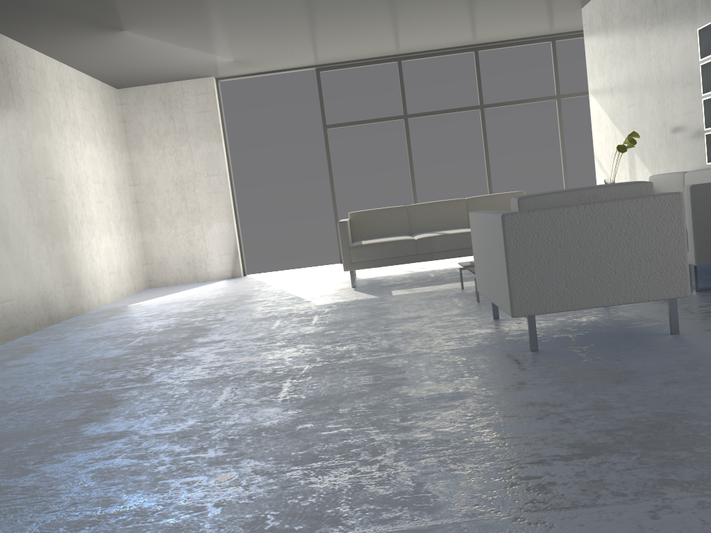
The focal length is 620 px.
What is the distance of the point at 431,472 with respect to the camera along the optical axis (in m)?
1.58

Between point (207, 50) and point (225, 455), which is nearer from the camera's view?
point (225, 455)

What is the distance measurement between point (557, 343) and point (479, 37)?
555cm

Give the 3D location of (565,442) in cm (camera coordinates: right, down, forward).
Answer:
(57, 47, 166)

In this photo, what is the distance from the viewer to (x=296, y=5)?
211 inches

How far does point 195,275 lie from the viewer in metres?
7.81

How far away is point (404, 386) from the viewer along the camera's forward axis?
2.34 metres

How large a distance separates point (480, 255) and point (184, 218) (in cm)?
543

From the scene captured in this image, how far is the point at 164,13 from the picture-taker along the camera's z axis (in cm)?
516

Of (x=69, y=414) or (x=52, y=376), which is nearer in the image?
(x=69, y=414)

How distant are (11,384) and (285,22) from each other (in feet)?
13.3

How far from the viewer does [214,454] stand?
1890 millimetres

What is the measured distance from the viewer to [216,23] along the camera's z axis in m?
5.60

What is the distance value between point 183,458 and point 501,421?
98cm

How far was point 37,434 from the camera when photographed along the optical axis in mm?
2318

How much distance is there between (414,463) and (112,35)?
526 cm

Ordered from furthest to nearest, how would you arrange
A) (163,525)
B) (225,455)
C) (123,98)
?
(123,98) → (225,455) → (163,525)

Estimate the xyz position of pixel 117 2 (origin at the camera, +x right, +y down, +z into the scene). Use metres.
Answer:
(-1.85, -2.05, 4.79)

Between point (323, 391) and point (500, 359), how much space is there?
0.75 metres

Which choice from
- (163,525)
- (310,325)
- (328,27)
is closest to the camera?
(163,525)

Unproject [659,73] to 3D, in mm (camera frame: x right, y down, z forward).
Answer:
(2529, -1604, 5127)

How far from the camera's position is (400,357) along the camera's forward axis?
278 centimetres

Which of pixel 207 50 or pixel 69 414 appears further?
pixel 207 50
